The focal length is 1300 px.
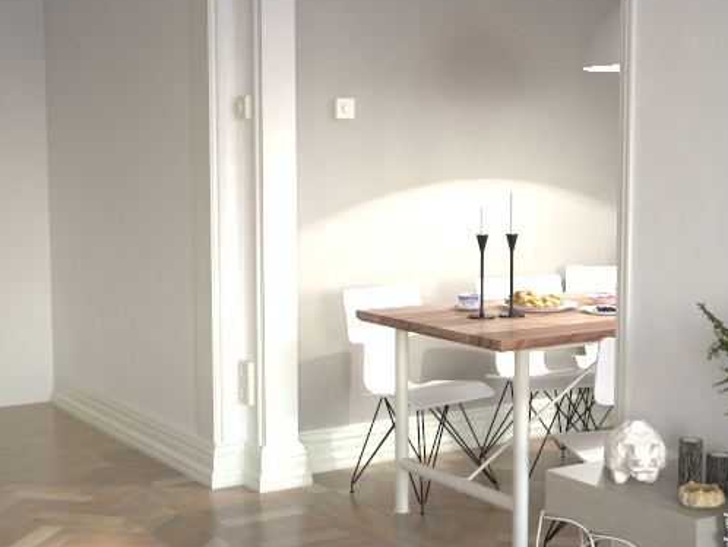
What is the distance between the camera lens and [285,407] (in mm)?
5093

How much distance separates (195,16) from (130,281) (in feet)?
4.38

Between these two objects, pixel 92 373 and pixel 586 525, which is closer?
pixel 586 525

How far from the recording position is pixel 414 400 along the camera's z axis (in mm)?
4755

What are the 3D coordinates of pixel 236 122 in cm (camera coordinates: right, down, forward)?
(-50, -59, 504)

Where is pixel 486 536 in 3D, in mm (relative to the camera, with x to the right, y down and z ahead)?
(421, 905, 4472)

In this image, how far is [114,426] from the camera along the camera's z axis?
5.96 m

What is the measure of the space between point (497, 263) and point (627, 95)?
2585 millimetres

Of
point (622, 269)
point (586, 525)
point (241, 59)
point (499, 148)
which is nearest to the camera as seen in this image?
point (586, 525)

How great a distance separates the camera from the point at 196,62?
5056 millimetres

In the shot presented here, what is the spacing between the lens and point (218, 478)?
509 cm

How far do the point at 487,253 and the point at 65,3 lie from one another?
7.94ft

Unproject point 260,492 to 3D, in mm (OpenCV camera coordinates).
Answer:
(-398, 845, 5019)

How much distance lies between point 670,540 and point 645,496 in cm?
14

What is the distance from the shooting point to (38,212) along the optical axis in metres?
6.68

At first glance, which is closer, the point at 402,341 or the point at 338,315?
the point at 402,341

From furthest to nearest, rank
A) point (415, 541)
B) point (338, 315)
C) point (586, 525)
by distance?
point (338, 315), point (415, 541), point (586, 525)

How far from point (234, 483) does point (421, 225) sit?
1349 mm

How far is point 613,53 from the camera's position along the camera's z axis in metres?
4.57

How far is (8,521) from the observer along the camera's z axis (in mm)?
4665

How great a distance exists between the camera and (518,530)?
4.16 m

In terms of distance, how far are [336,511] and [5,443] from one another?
73.4 inches

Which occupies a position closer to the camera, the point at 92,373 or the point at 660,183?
the point at 660,183
